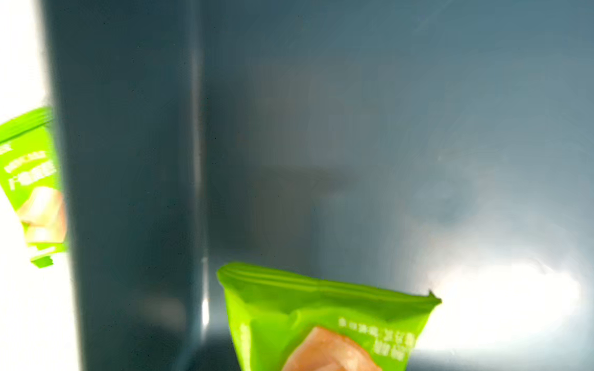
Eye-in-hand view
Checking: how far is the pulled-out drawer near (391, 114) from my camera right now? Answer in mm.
147 millimeters.
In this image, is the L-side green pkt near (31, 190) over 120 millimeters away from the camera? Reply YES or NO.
YES.
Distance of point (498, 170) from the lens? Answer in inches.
5.7 inches.
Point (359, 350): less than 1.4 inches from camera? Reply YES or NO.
NO.
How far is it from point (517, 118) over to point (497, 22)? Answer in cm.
3.6 centimeters.
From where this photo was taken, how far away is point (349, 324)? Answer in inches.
3.1 inches.
